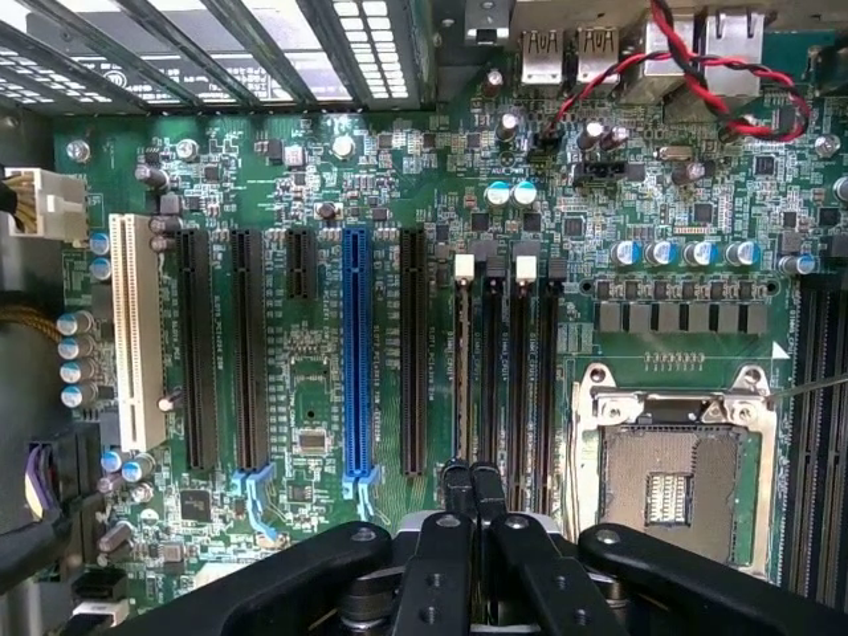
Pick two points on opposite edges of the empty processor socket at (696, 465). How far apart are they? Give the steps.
Real span: about 7.2 cm
Edges: (580, 458), (773, 470)
Span in the image = sqrt((773 - 580)^2 + (470 - 458)^2) = 193 px
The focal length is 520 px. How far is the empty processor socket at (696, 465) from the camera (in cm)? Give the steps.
Depth = focal length * real span / span in the image = 520 * 7.2 / 193 = 19.4 cm
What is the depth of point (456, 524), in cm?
10.7
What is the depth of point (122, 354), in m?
0.187
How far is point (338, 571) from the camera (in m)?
0.092
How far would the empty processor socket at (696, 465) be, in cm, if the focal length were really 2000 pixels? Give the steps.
Depth = focal length * real span / span in the image = 2000 * 7.2 / 193 = 74.6 cm
